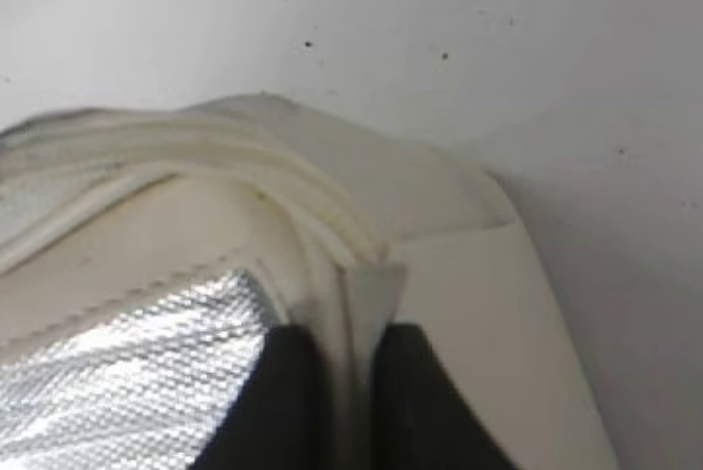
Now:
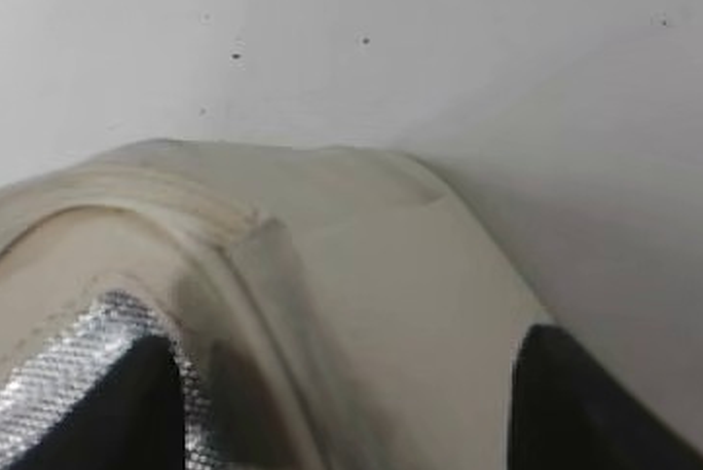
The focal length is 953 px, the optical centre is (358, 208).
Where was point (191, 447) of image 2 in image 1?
moved
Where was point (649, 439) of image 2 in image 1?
on the gripper
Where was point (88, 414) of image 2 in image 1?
on the gripper
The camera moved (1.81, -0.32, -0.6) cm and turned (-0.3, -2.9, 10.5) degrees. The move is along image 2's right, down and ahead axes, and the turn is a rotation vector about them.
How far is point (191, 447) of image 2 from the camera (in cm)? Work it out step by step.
Same point in image 1: it moved, so can't triangulate
Depth: about 12.2 cm
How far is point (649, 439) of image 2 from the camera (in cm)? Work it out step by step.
Same point in image 1: it moves with the camera, so can't triangulate
Depth: about 9.1 cm
